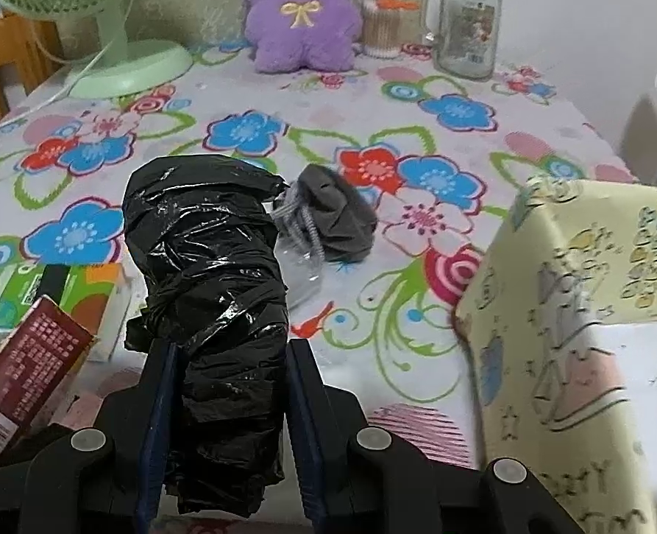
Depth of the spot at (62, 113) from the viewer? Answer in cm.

Maybe 43.0 centimeters.

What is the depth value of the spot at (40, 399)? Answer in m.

Around 0.108 meters.

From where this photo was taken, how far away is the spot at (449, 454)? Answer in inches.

It's about 7.6 inches away.

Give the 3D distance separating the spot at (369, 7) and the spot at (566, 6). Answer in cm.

They're about 35.0 centimeters apart.

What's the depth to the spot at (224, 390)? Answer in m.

It's 0.105 meters away.

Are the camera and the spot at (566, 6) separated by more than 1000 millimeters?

no

